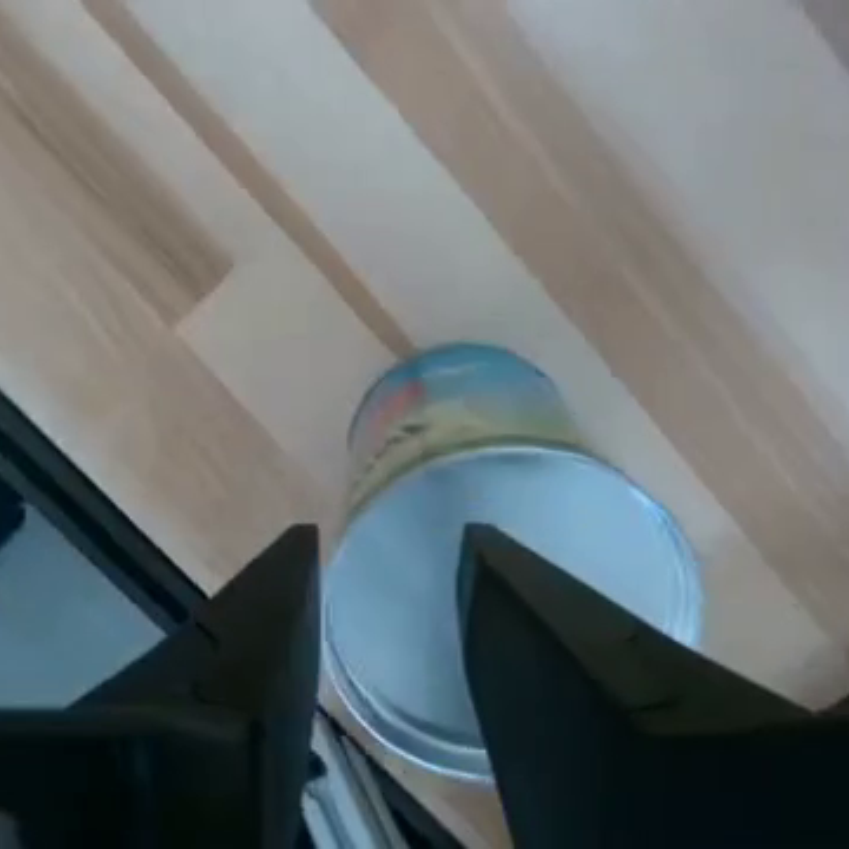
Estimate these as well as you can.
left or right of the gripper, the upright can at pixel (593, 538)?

right

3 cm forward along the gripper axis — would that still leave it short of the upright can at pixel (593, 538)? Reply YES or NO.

NO

